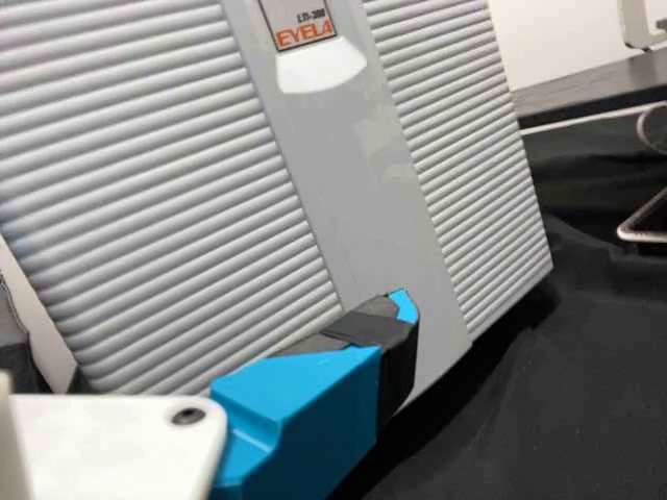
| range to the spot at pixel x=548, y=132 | 89.0 centimeters |
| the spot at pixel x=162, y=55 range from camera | 20.5 centimeters |
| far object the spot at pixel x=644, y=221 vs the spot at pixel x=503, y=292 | the spot at pixel x=644, y=221 |
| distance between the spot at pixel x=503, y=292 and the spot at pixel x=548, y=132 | 67.2 centimeters |
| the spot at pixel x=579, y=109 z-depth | 37.9 centimeters |
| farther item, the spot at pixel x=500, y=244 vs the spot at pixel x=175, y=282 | the spot at pixel x=500, y=244 |
